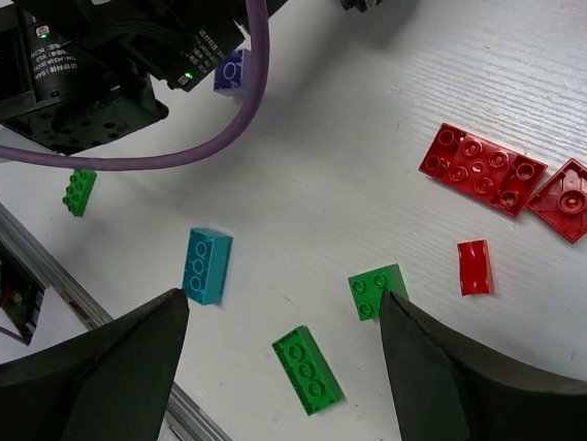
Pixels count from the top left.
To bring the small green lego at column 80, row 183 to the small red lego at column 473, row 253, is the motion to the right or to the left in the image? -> Right
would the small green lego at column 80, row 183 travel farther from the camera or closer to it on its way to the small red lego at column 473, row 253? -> Closer
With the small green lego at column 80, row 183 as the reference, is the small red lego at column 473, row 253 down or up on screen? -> Down
